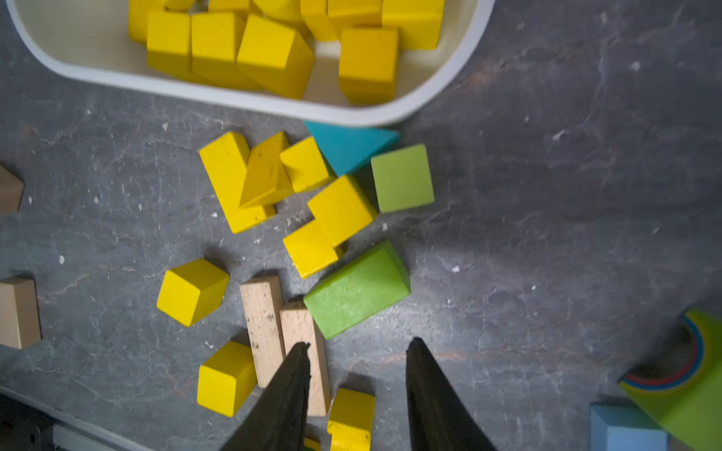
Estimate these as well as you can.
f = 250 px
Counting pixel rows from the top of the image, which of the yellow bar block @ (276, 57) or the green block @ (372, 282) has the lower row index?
the yellow bar block
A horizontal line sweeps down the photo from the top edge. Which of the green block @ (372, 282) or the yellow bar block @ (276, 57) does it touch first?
the yellow bar block
